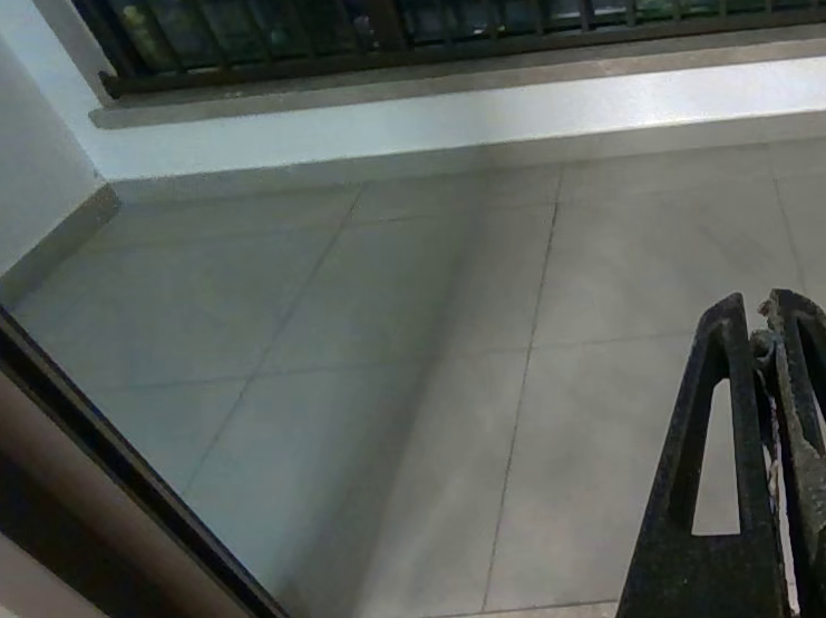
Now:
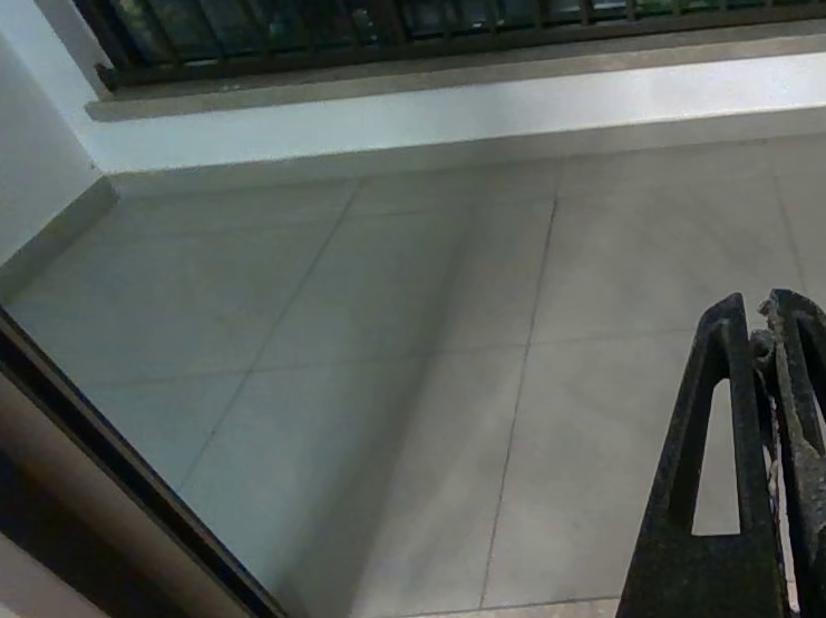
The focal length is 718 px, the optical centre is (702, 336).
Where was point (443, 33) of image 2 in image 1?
[444, 40]
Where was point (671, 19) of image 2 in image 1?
[672, 24]
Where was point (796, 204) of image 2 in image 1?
[796, 207]
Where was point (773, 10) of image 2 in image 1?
[772, 15]
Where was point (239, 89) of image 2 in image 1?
[241, 96]
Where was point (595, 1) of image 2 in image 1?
[596, 7]
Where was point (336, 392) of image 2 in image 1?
[338, 397]
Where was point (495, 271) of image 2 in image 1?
[497, 275]
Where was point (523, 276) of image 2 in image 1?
[524, 281]
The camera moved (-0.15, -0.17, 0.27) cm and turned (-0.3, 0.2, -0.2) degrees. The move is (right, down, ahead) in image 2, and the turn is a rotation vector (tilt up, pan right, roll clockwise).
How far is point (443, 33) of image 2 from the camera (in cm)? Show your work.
In image 1: (444, 40)
Lens distortion: small
With the camera's turn undone = (444, 40) rotated by (0.3, -0.2, 0.2) degrees = (442, 34)
Disparity in x = 442 - 443 = -1 px, too small to triangulate
Depth by eye ≈ 207.2 cm
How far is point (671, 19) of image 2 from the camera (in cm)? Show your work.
In image 1: (672, 24)
Lens distortion: small
With the camera's turn undone = (672, 24) rotated by (0.3, -0.2, 0.2) degrees = (671, 19)
Disparity in x = 671 - 671 = 0 px, too small to triangulate
Depth by eye ≈ 205.3 cm
